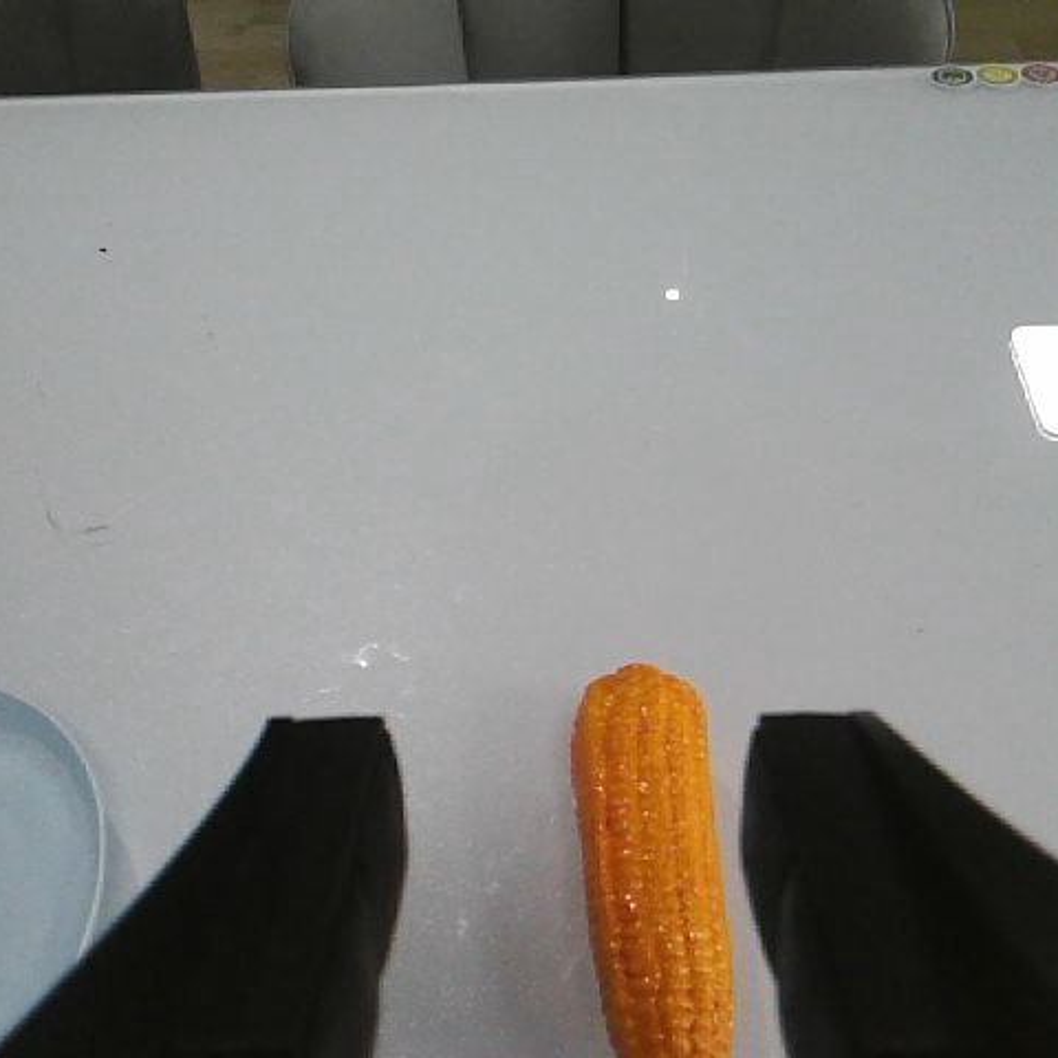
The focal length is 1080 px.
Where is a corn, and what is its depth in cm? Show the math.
Pixel: (657, 920)
Edge pixels: (585, 871), (719, 856)
Apparent size = √((719 − 585)² + (871 − 856)²) = 135 px
True size ≈ 4.1 cm
Depth = focal length × true size ÷ apparent size = 1080 × 4.1 ÷ 135 = 32.8 cm
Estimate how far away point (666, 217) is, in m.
0.62
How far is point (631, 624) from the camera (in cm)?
43.1
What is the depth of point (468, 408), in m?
0.52
